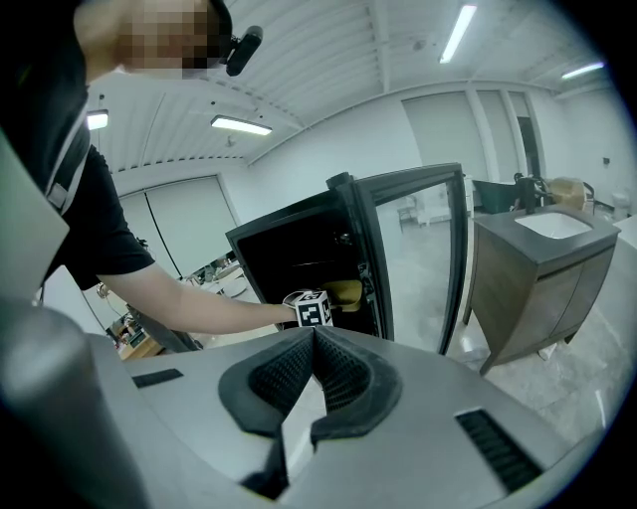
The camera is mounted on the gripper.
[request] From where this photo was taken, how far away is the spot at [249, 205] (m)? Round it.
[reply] 3.90 m
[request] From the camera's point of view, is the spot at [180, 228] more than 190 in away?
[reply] No
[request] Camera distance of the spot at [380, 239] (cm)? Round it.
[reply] 21 cm
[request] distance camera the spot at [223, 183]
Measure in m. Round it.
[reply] 3.26 m
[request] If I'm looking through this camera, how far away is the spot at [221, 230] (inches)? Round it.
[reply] 129 in
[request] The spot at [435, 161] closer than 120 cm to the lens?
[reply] No
